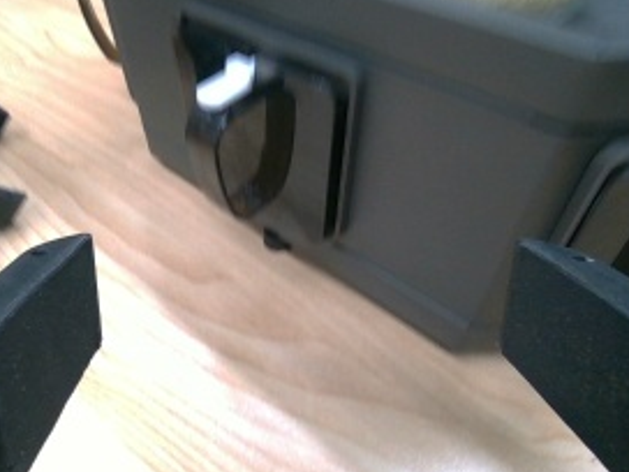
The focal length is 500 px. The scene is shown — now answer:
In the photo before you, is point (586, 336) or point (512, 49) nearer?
point (586, 336)

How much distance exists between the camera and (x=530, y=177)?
14.7cm

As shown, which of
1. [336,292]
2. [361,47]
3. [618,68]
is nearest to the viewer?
[618,68]

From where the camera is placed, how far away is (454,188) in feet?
0.542

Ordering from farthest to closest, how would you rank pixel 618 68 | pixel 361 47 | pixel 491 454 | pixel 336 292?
pixel 336 292 > pixel 491 454 > pixel 361 47 > pixel 618 68

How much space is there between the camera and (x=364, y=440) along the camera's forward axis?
0.193m

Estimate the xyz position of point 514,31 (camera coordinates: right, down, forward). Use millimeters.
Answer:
(48, -50, 128)

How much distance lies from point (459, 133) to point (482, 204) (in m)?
0.025

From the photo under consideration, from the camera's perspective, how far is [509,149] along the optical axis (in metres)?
0.146

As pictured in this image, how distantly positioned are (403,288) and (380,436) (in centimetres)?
5.7

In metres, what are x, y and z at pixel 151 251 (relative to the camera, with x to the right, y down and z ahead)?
(-0.082, 0.008, 0.246)

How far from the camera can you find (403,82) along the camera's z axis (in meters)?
0.154

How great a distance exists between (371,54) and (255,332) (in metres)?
0.126

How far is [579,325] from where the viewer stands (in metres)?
0.087

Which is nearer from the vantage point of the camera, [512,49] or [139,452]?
[512,49]

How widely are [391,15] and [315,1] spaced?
0.088 feet

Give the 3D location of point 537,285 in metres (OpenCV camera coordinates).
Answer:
(0.040, 0.009, 0.097)

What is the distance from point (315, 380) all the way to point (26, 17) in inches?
16.12

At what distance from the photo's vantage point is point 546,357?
3.73 inches

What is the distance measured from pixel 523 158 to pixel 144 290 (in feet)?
0.551

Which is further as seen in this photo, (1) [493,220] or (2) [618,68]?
(1) [493,220]

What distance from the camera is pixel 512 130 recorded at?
14.2cm

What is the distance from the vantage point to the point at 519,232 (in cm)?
16.0
